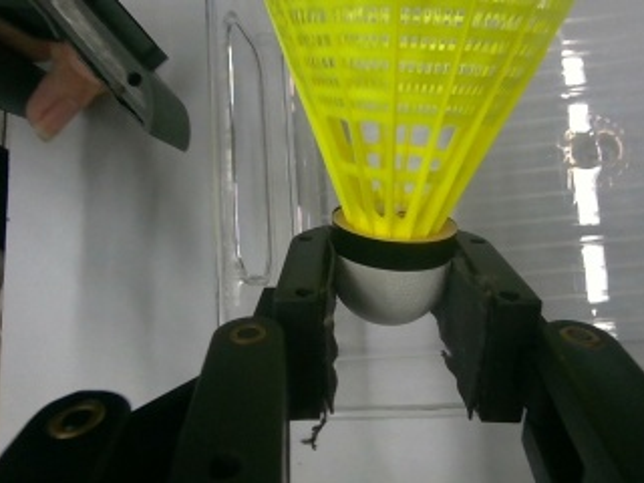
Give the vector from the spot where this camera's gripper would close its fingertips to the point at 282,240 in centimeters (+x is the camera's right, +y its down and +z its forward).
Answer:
(-3.2, -0.7, 8.6)

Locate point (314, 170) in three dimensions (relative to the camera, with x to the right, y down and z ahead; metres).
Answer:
(-0.003, -0.032, 0.198)

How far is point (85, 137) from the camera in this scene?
22.8 centimetres

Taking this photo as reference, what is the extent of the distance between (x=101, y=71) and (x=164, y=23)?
0.497 ft

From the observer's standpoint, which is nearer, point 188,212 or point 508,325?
point 508,325

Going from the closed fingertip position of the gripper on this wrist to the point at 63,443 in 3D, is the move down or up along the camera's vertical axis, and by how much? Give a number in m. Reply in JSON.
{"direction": "down", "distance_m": 0.017}

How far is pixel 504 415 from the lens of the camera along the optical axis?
0.076 metres

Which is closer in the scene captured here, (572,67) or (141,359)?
(572,67)

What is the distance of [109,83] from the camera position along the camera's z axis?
0.098m

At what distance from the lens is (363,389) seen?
0.182 m

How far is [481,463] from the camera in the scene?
16.8 cm

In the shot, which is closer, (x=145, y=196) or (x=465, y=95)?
(x=465, y=95)

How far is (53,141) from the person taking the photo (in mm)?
232

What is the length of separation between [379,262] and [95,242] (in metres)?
0.188

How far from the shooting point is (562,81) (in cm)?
17.7

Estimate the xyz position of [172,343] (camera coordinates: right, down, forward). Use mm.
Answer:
(-68, 47, 204)

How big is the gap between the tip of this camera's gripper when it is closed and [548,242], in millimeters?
97

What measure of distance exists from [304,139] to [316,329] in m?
0.144

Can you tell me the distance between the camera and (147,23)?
0.228 m

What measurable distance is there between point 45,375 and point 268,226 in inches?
5.17

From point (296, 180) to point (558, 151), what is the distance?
0.111 metres

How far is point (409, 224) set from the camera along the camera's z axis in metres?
0.071

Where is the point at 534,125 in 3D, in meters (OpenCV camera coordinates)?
(0.089, -0.048, 0.178)

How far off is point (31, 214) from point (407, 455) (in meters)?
0.216

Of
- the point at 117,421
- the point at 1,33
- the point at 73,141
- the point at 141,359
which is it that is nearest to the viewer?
the point at 117,421

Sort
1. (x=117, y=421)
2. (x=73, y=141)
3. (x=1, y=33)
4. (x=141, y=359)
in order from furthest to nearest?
(x=73, y=141) > (x=141, y=359) > (x=1, y=33) > (x=117, y=421)

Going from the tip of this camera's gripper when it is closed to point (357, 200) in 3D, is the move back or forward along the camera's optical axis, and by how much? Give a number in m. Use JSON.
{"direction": "back", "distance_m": 0.040}
